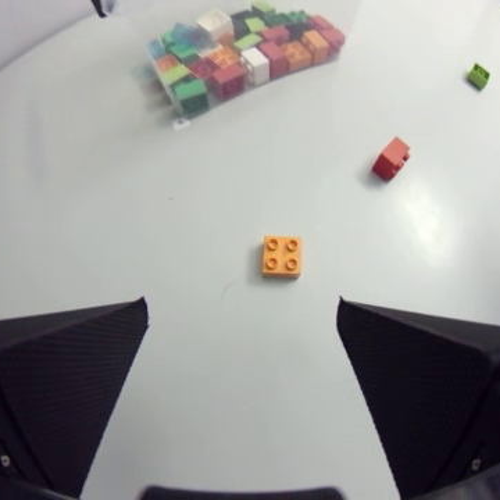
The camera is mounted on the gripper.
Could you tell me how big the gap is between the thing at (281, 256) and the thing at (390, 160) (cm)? 11.0
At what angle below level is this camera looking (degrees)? 74
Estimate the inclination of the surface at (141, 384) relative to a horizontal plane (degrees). 0
